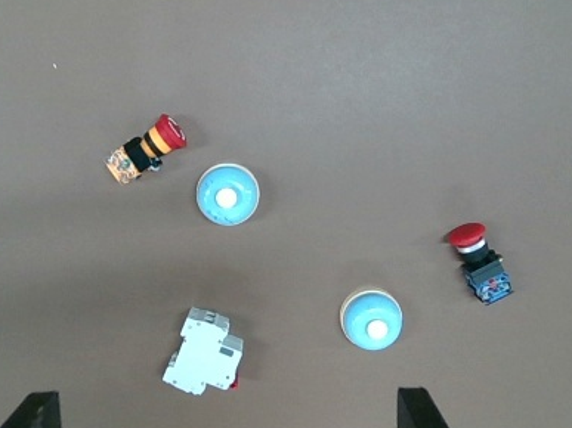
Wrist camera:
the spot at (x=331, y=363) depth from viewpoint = 62.2 cm.
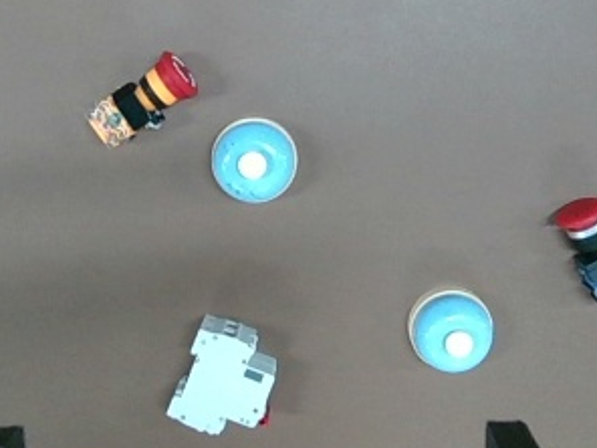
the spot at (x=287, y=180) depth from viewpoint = 56.5 cm.
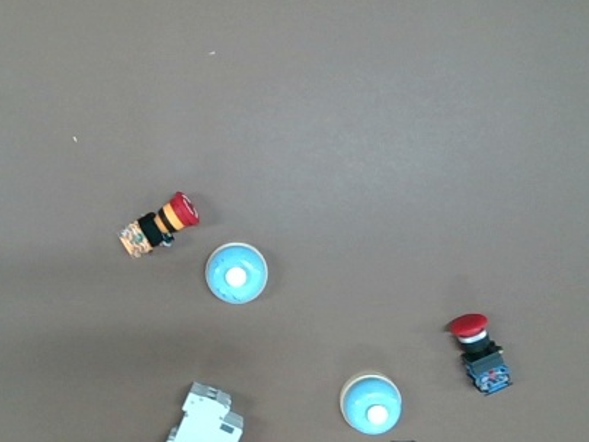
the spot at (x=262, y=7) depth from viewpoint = 57.4 cm.
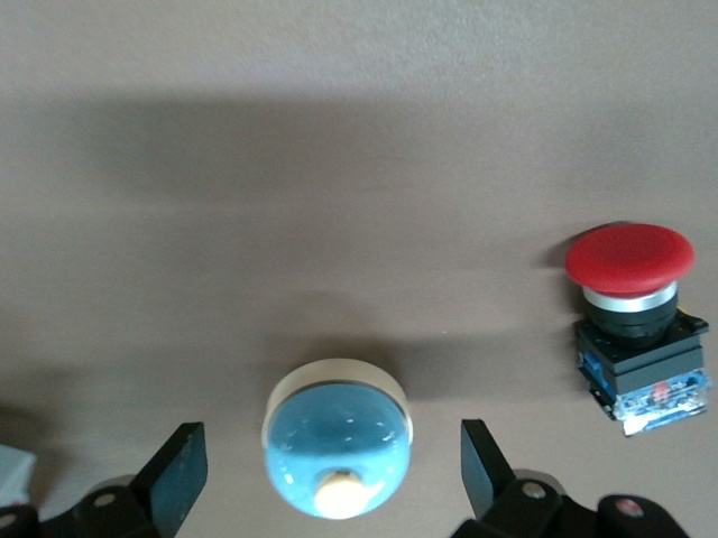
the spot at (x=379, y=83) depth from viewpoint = 13.7 cm.
